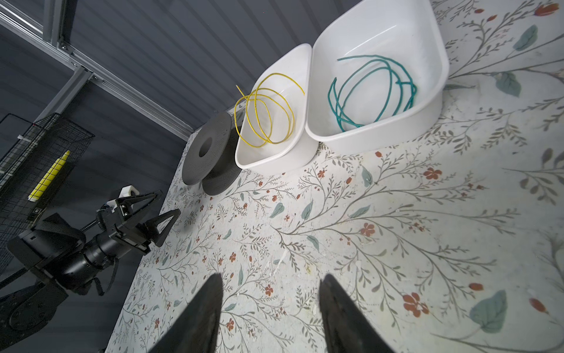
The spool at pixel (210, 167): left or right of the hand?
A) right B) left
=> B)
Is the gripper going to be short of the spool at pixel (210, 167) even after moving 45 cm in the direction it points?
A) Yes B) No
=> B)
